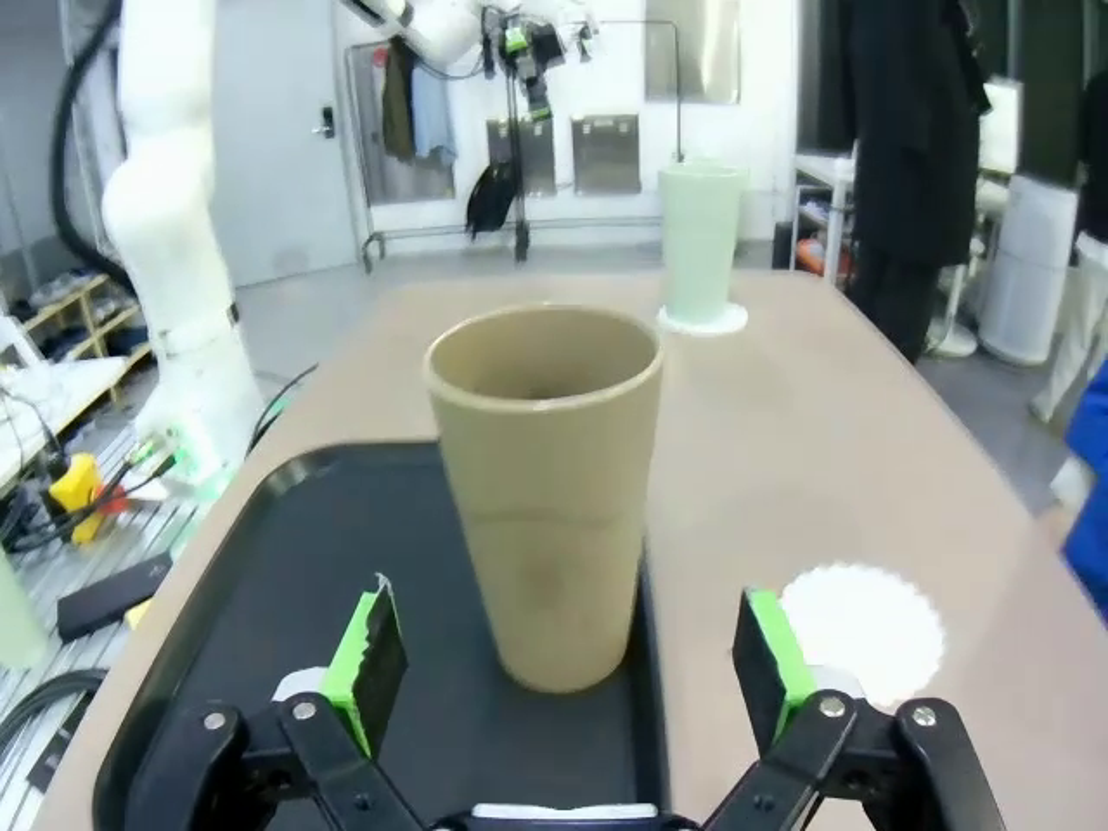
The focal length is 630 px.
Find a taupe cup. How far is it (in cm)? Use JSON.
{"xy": [547, 492], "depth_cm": 20.3}
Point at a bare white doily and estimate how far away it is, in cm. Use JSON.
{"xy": [863, 627], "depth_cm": 29.6}
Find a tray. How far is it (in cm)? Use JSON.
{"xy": [296, 591], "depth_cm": 33.3}
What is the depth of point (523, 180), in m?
3.687
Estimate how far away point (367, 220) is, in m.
3.819
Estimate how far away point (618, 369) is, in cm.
25.0
